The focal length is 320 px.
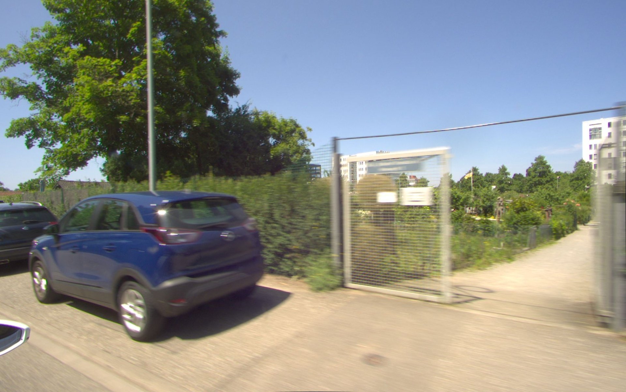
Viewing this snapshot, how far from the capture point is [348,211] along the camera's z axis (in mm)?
5138

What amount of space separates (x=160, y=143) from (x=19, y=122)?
22.3 feet

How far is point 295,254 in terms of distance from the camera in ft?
18.5

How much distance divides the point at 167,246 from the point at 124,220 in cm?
85

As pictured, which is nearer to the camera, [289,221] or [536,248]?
[289,221]

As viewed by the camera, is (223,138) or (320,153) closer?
(320,153)

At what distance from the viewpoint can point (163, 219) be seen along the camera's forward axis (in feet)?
11.1

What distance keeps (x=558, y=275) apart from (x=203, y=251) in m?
10.2

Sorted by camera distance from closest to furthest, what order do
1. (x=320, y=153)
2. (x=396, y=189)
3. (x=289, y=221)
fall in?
(x=320, y=153), (x=289, y=221), (x=396, y=189)

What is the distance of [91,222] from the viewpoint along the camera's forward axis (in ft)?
13.1

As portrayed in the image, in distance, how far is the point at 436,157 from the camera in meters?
4.35

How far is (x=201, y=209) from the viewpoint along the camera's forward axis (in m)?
3.74

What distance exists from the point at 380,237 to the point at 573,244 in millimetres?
20311

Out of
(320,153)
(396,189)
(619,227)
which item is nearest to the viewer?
(619,227)

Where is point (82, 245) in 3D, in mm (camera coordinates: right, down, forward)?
(-2913, 528, 4048)

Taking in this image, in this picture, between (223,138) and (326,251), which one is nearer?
(326,251)

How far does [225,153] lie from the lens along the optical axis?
60.5 ft

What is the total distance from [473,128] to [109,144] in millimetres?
17831

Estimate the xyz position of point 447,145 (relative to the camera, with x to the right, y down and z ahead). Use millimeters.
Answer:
(1728, -693, 4128)

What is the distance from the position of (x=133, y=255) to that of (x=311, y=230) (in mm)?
2867

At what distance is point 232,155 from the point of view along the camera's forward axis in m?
19.1

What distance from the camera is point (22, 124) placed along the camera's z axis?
16112mm

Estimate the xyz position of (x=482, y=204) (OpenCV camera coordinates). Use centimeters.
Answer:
(1817, 24, 3438)
